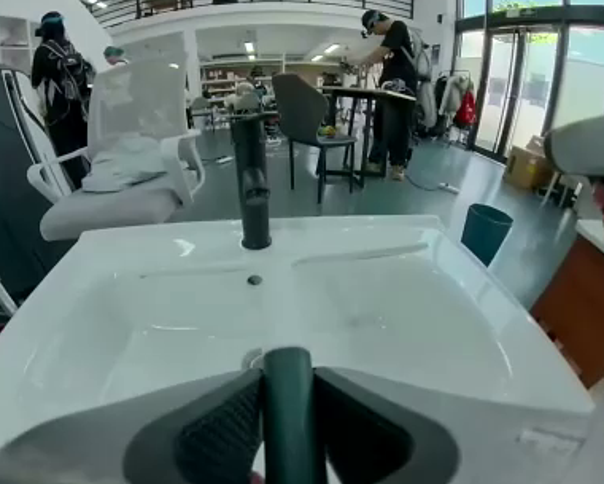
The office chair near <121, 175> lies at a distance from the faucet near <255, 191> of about 0.63 m.
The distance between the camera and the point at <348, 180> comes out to 2.09 m.
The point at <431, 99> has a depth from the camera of 1.73 m.
